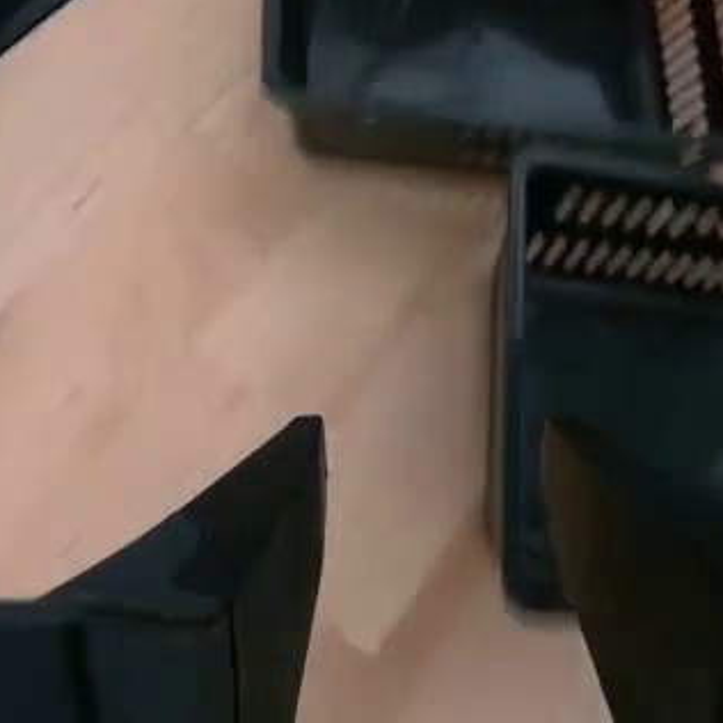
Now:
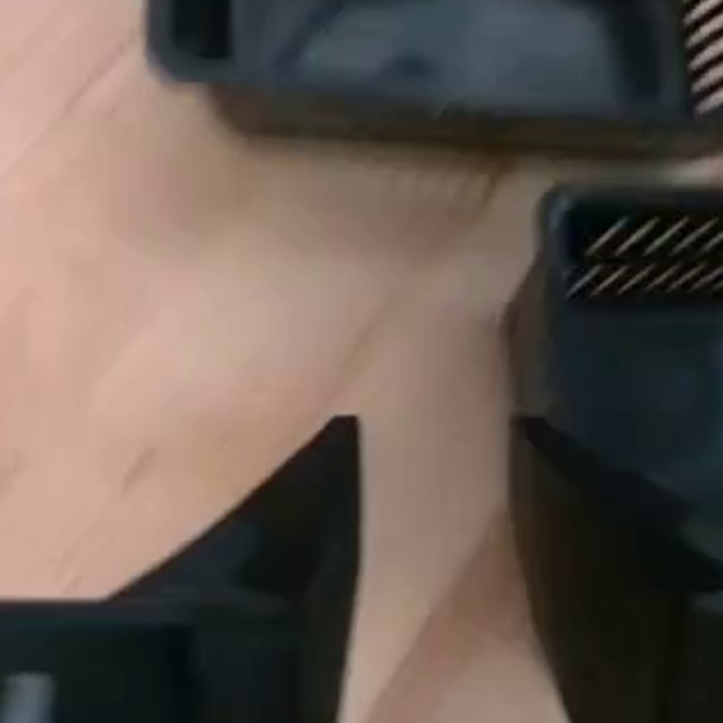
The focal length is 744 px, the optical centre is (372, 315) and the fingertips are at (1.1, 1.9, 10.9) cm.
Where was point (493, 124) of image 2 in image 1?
[508, 145]
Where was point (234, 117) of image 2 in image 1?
[308, 138]
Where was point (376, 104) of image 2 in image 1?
[418, 120]
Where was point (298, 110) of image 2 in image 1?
[358, 131]
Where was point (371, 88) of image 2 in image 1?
[415, 110]
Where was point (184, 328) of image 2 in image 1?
[264, 303]
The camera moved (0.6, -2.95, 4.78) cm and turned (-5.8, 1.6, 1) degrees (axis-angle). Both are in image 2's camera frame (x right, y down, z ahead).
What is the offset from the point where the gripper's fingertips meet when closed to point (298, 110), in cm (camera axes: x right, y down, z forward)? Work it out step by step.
In image 1: (358, 131)
Lens distortion: small
Corrected for the turn = (358, 131) rotated by (5.8, -1.6, -1) degrees = (332, 49)
Disparity in y = 49 - 110 = -61 px
Pixels from centre = 49 - 315 = -266 px
Depth = (focal length * move down - pixels from centre * move ahead) / disparity = (744 * (-2.95) - (-266) * 4.78) / (-61) = (-2194.8 - (-1271.48)) / (-61) = -923.32 / (-61) = 15.1 cm
Right of the camera = (x - centre x) * depth / focal length = (298 - 372) * 15.1 / 744 = -1.5 cm
Down from the camera = (y - centre y) * depth / focal length = (110 - 315) * 15.1 / 744 = -4.2 cm
From the fingertips = (right, down, depth) - fingertips = (-1.5, -4.2, 15.1) - (1.1, 1.9, 10.9) = (-2.6, -6.1, 4.2) cm
Between the fingers? no
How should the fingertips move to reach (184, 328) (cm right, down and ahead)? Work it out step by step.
In image 1: (264, 303)
Lens distortion: small
Corrected for the turn = (264, 303) rotated by (5.8, -1.6, -1) degrees = (241, 229)
Disparity in y = 229 - 328 = -99 px
Pixels from centre = 229 - 315 = -86 px
Depth = (focal length * move down - pixels from centre * move ahead) / disparity = (744 * (-2.95) - (-86) * 4.78) / (-99) = (-2194.8 - (-411.08)) / (-99) = -1783.72 / (-99) = 18.0 cm
Right of the camera = (x - centre x) * depth / focal length = (184 - 372) * 18.0 / 744 = -4.5 cm
Down from the camera = (y - centre y) * depth / focal length = (328 - 315) * 18.0 / 744 = 0.3 cm
From the fingertips = (right, down, depth) - fingertips = (-4.5, 0.3, 18.0) - (1.1, 1.9, 10.9) = (-5.6, -1.6, 7.1) cm
Between the fingers? no
